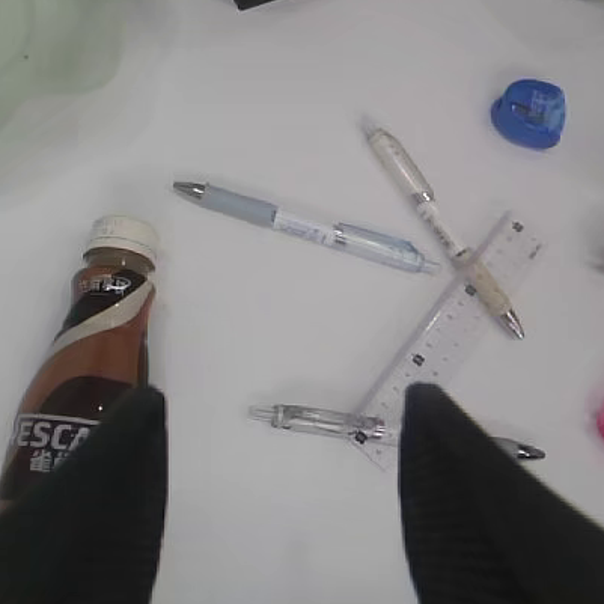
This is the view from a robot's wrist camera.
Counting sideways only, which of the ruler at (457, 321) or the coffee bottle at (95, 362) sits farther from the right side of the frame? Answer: the coffee bottle
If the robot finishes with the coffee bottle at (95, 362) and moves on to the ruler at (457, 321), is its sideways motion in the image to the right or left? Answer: right
